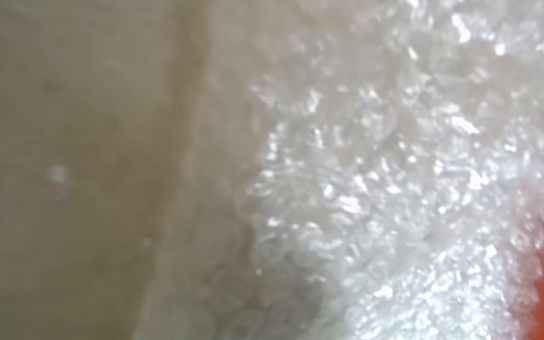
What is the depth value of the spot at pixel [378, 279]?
0.106 m
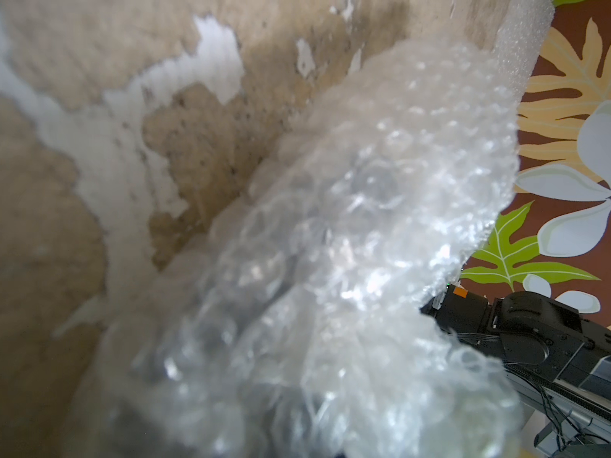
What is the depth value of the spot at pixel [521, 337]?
0.321 m
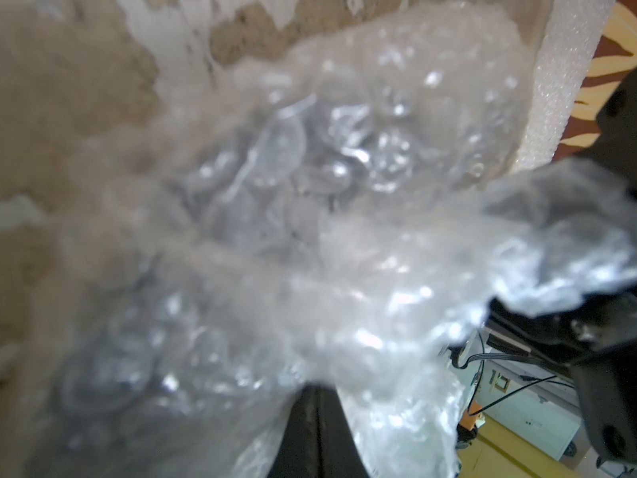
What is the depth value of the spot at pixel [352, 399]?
0.090 m
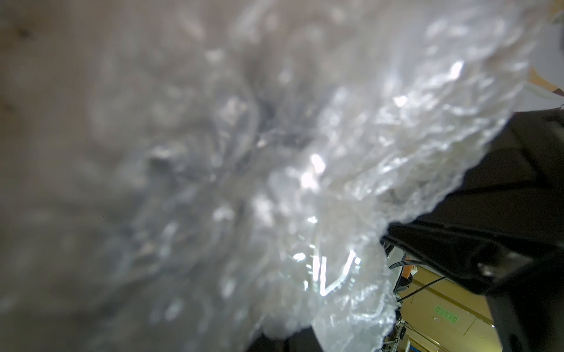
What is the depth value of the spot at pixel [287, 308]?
0.070 m
